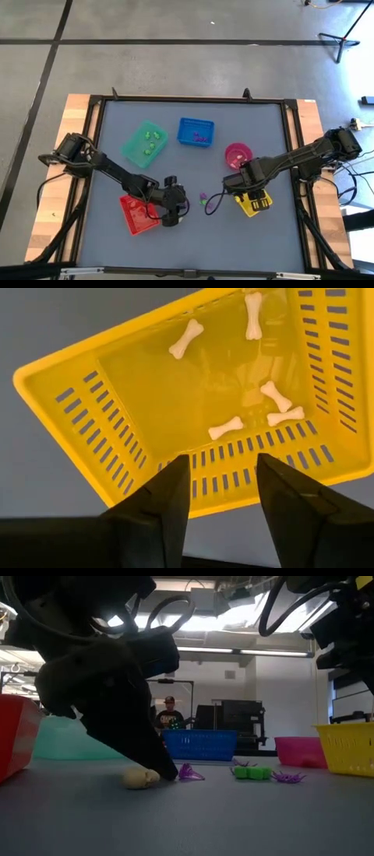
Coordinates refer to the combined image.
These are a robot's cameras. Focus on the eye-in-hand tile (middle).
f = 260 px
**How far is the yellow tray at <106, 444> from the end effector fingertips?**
8.5 centimeters

